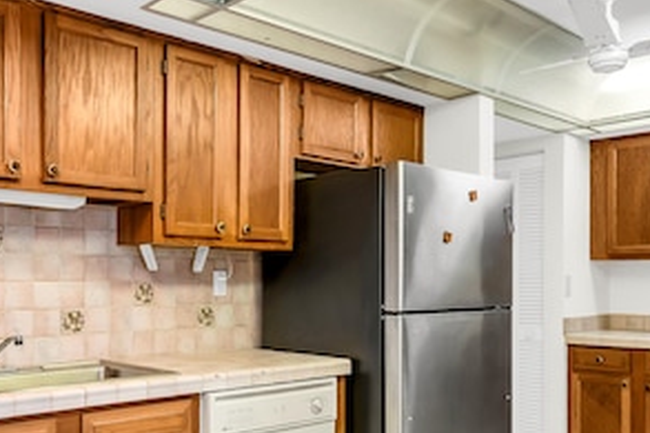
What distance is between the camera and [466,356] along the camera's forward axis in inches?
115

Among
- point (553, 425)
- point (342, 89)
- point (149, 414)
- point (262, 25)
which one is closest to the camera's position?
point (149, 414)

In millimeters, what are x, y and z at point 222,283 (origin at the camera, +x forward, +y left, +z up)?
(3059, 458, -302)

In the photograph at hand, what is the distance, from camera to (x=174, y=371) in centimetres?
230

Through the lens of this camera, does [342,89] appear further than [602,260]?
No

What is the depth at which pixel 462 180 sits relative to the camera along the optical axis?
117 inches

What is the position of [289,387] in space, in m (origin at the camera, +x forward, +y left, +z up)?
(2.50, 0.13, -0.63)

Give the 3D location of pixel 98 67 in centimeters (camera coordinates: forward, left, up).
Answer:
(245, 79, 51)

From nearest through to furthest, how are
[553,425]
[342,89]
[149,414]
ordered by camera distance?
1. [149,414]
2. [342,89]
3. [553,425]

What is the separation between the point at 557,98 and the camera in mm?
3784

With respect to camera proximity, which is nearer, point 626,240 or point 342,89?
point 342,89

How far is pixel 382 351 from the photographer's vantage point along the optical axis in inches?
105

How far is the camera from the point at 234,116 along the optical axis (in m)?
2.84

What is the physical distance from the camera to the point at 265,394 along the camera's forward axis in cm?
242

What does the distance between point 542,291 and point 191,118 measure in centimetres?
262

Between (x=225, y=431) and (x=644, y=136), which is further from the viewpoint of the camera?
(x=644, y=136)

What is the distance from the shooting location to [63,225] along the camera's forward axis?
8.45 ft

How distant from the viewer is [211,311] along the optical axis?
3.01 m

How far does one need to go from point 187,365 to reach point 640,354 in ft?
8.73

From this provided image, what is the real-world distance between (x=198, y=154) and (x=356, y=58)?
2.41 feet

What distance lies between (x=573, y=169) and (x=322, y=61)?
7.01 feet

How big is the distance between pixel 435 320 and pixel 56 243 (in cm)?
149

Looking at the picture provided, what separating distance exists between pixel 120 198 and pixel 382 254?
99cm
